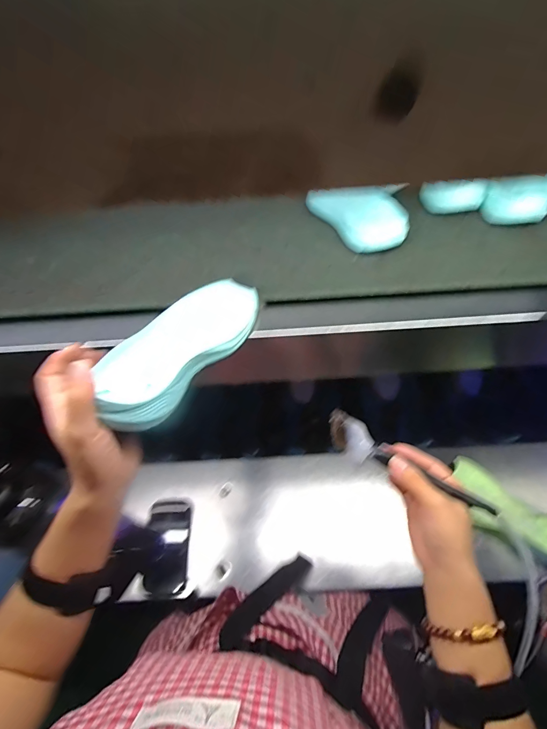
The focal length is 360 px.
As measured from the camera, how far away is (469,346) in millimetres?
781

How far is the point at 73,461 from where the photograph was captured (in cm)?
27.0

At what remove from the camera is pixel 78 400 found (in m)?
0.262

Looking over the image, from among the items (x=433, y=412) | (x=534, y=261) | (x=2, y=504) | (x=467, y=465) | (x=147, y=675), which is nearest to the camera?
(x=147, y=675)

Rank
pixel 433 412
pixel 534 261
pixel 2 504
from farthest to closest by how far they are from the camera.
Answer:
pixel 2 504, pixel 433 412, pixel 534 261

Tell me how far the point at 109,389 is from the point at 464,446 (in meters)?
0.752

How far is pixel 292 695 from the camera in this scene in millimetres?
259

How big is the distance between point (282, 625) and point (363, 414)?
19.93 inches

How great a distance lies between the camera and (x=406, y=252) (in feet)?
1.549

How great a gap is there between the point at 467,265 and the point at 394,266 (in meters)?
0.090

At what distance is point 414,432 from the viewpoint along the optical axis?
2.649 ft

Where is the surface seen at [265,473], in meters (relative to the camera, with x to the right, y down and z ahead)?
(-0.017, 0.228, 0.747)

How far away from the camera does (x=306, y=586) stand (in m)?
0.629

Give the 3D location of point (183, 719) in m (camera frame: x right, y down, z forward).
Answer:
(-0.055, 0.218, 0.219)

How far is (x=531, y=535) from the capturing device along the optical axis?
0.624 metres

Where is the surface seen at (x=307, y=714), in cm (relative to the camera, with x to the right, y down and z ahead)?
(2.3, 24.1, 24.6)

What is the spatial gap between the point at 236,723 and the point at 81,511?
0.578ft

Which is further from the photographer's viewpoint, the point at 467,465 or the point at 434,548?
the point at 467,465

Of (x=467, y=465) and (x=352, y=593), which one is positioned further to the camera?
(x=467, y=465)

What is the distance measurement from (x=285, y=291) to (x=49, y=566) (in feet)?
1.164

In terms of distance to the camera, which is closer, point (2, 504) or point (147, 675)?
point (147, 675)

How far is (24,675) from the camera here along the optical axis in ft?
0.992

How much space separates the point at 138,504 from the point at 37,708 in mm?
415
